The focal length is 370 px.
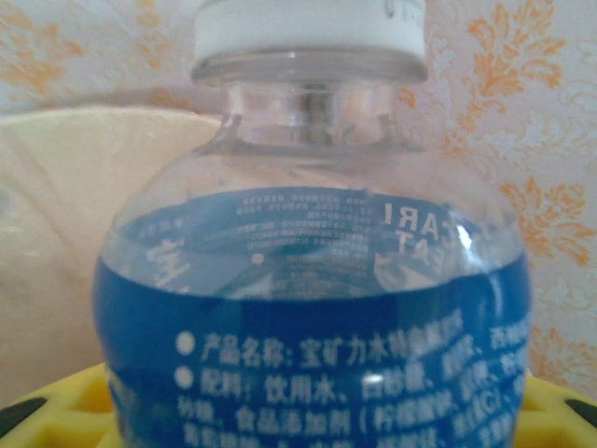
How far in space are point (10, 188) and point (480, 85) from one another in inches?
10.08

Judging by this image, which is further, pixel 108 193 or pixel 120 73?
pixel 120 73

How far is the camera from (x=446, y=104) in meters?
0.236

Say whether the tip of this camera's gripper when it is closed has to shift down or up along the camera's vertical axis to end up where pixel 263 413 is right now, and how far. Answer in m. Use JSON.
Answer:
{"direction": "up", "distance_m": 0.016}

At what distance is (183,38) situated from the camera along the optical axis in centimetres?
24.5

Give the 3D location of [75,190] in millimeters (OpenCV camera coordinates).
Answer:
(-122, -16, 194)

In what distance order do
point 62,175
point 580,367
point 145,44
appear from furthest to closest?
1. point 145,44
2. point 580,367
3. point 62,175

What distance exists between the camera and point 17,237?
0.635ft

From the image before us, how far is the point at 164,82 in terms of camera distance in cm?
26.3

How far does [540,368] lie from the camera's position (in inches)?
9.13

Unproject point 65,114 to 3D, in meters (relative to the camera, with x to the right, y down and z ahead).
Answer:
(-0.108, -0.049, 0.165)

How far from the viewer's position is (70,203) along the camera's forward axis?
0.198 m

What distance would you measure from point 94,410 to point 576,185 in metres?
0.219

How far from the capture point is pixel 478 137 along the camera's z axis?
0.223 metres

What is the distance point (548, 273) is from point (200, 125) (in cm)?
21.2

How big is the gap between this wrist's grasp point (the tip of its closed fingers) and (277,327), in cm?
6.1

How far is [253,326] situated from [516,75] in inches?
8.42

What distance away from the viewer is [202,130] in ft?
0.602

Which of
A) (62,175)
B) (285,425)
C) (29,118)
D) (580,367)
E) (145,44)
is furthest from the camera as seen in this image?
(145,44)

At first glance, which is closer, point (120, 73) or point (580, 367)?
point (580, 367)

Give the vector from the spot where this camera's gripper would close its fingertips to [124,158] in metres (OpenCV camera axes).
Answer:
(-0.093, -0.068, 0.096)

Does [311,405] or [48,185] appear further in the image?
[48,185]

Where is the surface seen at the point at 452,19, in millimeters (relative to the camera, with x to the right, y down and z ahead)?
(89, -119, 213)

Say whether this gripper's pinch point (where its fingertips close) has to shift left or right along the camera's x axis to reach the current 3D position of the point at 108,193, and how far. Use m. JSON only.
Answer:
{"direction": "left", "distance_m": 0.109}

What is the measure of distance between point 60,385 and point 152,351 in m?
0.041

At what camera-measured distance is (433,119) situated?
0.249 m

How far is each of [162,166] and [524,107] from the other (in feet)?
0.649
